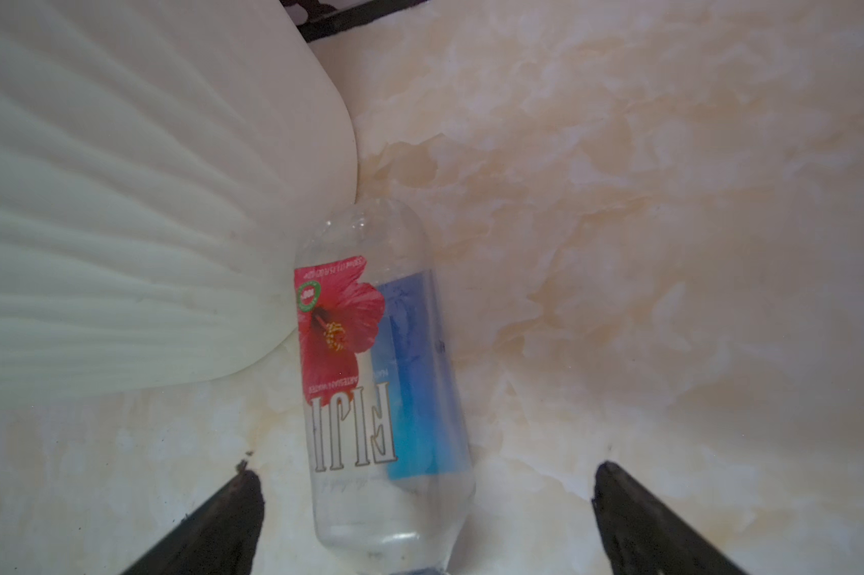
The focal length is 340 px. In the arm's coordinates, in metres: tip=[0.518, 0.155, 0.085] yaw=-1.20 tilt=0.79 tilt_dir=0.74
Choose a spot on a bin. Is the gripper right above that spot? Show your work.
Bin: at (86, 237)
Spot straight below the gripper: (447, 465)
Offset right in the picture ≈ -0.077 m
Offset up in the picture ≈ 0.061 m
Picture right, in the arm's axes = (cos(yaw), sin(yaw)) = (cos(-1.20), sin(-1.20)) = (0.362, -0.932)
Picture up, in the arm's axes = (-sin(yaw), cos(yaw)) = (0.932, 0.362)
Move = offset right × picture right + offset up × picture up = -0.077 × (0.362, -0.932) + 0.061 × (0.932, 0.362) = (0.029, 0.094) m
Target = tip + move = (0.518, 0.155) + (0.029, 0.094) = (0.547, 0.249) m
Length of the move = √(0.029² + 0.094²) = 0.098 m
Lined up (within 0.02 m)? 0.098 ≥ 0.02, so no
